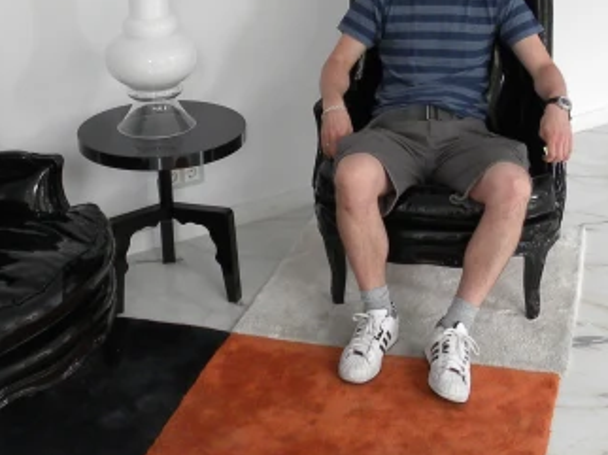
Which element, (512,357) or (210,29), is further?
(210,29)

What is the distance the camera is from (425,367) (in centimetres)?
275

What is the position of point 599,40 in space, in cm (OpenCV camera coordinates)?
(110, -70, 425)

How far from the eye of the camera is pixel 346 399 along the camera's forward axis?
262 centimetres

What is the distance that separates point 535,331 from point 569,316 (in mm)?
128

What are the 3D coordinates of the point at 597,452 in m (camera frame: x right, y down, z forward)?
(0.60, 0.46, 2.44)

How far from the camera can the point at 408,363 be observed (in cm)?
276

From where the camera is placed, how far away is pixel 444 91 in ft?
9.55

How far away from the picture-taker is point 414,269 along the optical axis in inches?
126

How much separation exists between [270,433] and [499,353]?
2.06 ft

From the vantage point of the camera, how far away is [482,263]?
2677 mm

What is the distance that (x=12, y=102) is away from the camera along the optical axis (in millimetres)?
3070

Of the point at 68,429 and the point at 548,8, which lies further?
the point at 548,8

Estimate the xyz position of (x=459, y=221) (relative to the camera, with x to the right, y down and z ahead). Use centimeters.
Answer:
(37, -2, 273)

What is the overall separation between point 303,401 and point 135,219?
77 cm

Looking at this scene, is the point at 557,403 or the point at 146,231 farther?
the point at 146,231

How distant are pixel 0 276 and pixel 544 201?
128 centimetres

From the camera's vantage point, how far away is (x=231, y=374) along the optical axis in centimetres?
272

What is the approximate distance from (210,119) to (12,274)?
0.85 meters

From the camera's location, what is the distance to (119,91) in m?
3.23

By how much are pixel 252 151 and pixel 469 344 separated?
1.13m
